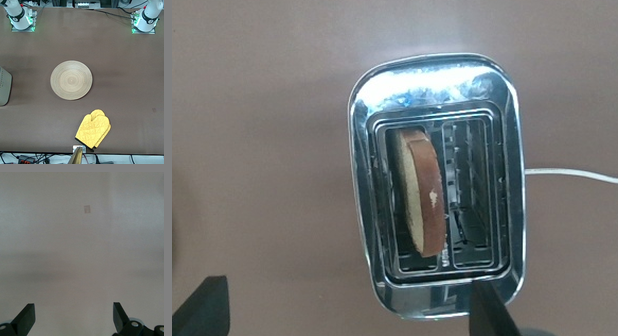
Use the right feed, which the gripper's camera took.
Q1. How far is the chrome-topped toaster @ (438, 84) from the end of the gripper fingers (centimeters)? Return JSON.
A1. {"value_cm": 22.8}

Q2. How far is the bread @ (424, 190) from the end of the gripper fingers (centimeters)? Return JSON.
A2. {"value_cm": 16.6}

